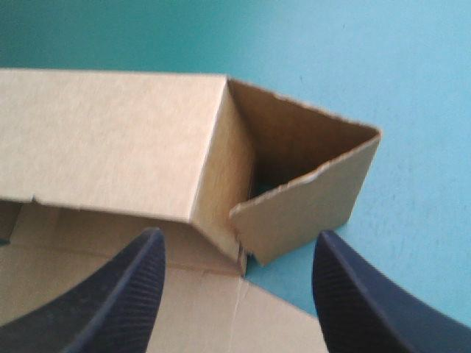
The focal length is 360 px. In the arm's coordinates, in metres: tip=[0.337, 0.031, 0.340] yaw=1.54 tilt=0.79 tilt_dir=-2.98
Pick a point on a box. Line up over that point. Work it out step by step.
Box: at (112, 154)
Where the gripper would land: (283, 298)
Gap right in the image ≈ -0.094 m
Gap up in the image ≈ 0.075 m
Image right, in the arm's axes = (cos(yaw), sin(yaw)) = (cos(1.54), sin(1.54)) = (0.031, 1.000)
Image up, in the arm's axes = (-sin(yaw), cos(yaw)) = (-1.000, 0.031)
Move = gap right · image right + gap up · image up = -0.094 · (0.031, 1.000) + 0.075 · (-1.000, 0.031) = (-0.078, -0.092) m
Goal = tip + move = (0.337, 0.031) + (-0.078, -0.092) = (0.259, -0.061) m
Distance to move = √((-0.078)² + (-0.092)²) = 0.121 m
Lined up to begin with (within 0.02 m)? 0.121 ≥ 0.02, so no
